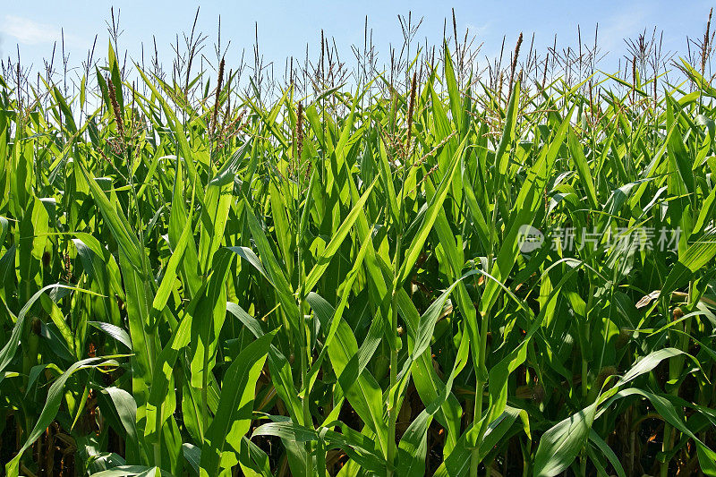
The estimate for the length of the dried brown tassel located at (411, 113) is 0.3 metres.
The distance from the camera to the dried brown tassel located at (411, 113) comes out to 2.6 metres.
